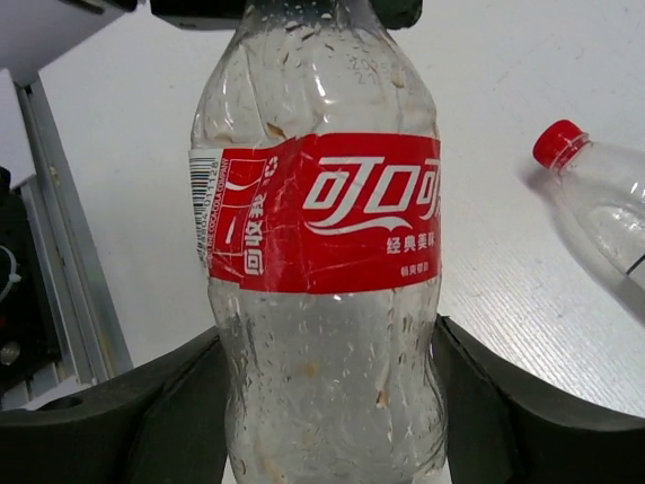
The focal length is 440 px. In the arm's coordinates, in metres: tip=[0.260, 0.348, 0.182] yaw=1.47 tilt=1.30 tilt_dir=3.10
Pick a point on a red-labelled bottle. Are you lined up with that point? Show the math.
Red-labelled bottle: pixel (326, 226)
Spot straight below the gripper: (341, 326)
Offset right in the image ≈ 0.013 m, after correcting for the viewing angle (in raw pixels, the point is left of the landing spot)
Offset up in the image ≈ 0.004 m
Image right, in the arm's axes = (cos(yaw), sin(yaw)) = (cos(1.47), sin(1.47)) = (0.101, 0.995)
Image up, in the arm's axes = (-sin(yaw), cos(yaw)) = (-0.995, 0.101)
Move = offset right × image right + offset up × image up = 0.013 × (0.101, 0.995) + 0.004 × (-0.995, 0.101) = (-0.003, 0.013) m
New position = tip + move = (0.260, 0.348) + (-0.003, 0.013) = (0.257, 0.361) m
Length of the move = √((-0.003)² + 0.013²) = 0.013 m
Lined up (within 0.02 m)? 0.013 < 0.02, so yes
